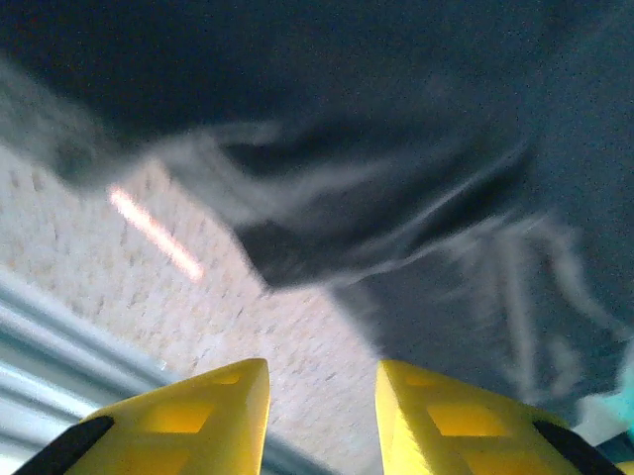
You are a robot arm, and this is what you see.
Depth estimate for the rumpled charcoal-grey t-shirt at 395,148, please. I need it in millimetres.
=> 152 mm
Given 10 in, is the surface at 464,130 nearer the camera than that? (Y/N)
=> Y
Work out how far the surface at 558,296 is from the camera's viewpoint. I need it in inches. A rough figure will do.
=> 10 in
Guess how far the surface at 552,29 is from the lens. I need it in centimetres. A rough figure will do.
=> 15 cm
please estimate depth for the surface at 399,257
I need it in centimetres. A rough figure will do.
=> 17 cm
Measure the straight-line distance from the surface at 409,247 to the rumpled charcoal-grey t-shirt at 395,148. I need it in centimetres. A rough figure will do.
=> 4 cm
